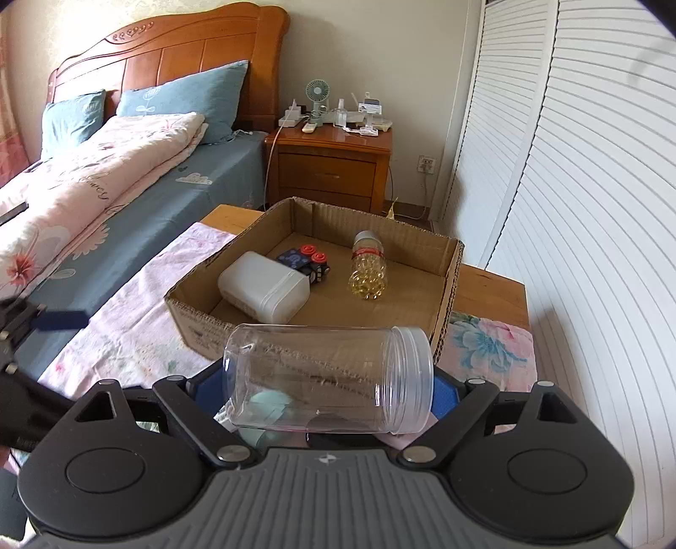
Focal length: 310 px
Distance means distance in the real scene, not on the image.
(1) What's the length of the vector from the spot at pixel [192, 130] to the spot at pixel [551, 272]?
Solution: about 115.4 cm
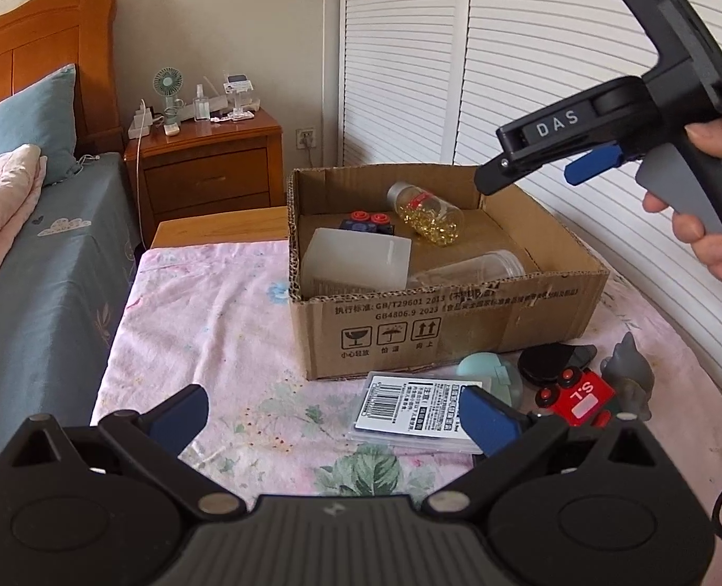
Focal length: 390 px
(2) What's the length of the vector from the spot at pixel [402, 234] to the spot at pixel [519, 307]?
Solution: about 18.4 cm
